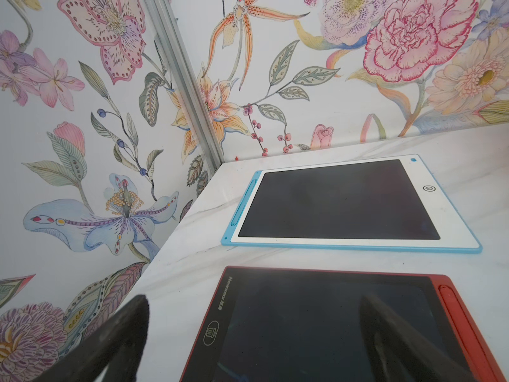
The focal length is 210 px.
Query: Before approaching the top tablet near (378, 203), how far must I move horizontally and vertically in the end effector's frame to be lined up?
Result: 161 mm right, 57 mm down
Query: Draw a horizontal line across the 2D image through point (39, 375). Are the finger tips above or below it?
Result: above
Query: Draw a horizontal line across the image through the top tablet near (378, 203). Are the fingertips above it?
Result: no
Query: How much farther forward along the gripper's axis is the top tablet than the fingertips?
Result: 178 mm
